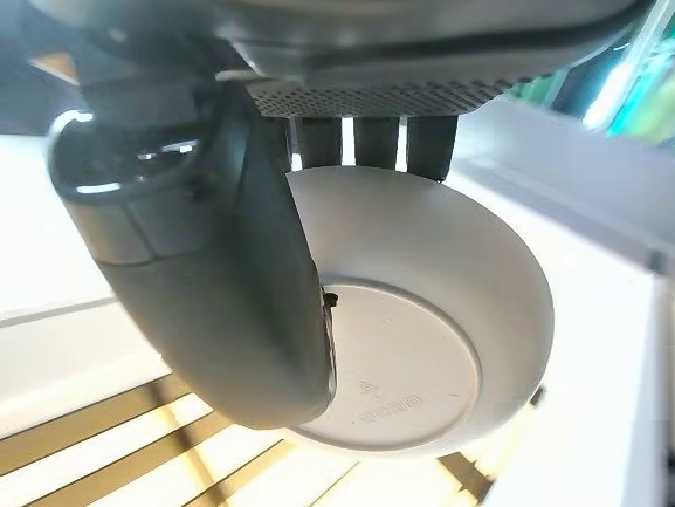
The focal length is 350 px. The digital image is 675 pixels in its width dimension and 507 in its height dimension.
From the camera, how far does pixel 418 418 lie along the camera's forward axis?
124 mm

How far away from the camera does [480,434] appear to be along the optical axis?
0.12 meters

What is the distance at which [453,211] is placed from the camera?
102 millimetres

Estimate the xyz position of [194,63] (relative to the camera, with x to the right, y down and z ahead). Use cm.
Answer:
(-1.8, -2.4, 4.6)

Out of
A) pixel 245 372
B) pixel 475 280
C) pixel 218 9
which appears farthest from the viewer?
pixel 475 280

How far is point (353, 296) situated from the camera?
0.10 m

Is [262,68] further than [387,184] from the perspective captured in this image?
No

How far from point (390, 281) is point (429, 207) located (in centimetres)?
2.5

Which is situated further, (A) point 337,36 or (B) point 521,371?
(B) point 521,371

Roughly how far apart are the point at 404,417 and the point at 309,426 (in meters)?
0.04

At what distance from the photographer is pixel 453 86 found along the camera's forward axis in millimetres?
63

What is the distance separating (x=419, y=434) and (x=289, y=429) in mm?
52

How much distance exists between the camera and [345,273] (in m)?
0.10

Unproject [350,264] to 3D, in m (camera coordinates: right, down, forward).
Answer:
(0.004, 0.003, 0.097)

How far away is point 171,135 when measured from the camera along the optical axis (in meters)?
0.05

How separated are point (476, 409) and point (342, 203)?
0.268 feet

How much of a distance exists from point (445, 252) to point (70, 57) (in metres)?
0.09

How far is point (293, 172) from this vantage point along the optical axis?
4.23 inches

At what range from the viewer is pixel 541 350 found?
10.8 cm

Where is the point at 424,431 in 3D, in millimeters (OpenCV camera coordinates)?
(31, 65, 126)

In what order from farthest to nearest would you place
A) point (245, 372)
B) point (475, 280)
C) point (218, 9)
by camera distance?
1. point (475, 280)
2. point (245, 372)
3. point (218, 9)

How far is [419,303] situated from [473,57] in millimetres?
61
